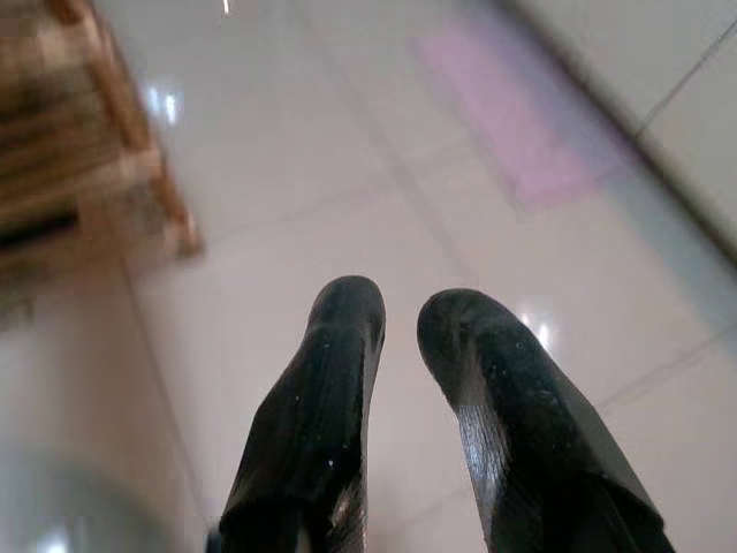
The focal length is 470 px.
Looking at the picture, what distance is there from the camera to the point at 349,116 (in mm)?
914

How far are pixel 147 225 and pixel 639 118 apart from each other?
0.895 metres

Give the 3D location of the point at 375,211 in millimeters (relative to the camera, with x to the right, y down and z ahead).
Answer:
(16, -117, 843)

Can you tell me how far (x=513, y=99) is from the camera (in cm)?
96.5

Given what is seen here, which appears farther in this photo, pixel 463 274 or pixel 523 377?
pixel 463 274

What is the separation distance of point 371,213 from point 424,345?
0.754 m

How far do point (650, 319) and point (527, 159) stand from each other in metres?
0.369

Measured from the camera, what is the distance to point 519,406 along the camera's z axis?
0.061 metres

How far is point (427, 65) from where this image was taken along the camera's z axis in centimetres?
98.5

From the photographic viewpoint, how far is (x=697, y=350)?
809 mm

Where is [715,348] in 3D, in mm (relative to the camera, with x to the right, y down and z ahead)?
(616, 127, 813)

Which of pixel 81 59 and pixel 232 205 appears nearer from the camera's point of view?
pixel 81 59

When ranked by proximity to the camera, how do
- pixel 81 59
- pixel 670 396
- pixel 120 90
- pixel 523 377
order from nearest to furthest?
pixel 523 377 < pixel 81 59 < pixel 120 90 < pixel 670 396

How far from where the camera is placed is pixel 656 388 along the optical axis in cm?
78.9

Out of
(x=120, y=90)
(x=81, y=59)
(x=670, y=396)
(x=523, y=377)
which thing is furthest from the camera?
(x=670, y=396)

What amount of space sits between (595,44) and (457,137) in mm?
294

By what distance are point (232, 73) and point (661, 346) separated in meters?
0.963

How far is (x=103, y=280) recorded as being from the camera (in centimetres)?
81.9

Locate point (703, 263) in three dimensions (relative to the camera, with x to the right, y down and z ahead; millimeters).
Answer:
(625, -24, 855)

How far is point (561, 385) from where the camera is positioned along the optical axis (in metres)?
0.064

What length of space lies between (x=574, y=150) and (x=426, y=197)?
0.330 m

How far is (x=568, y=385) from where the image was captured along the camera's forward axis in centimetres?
6.5

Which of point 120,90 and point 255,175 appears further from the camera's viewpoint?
point 255,175
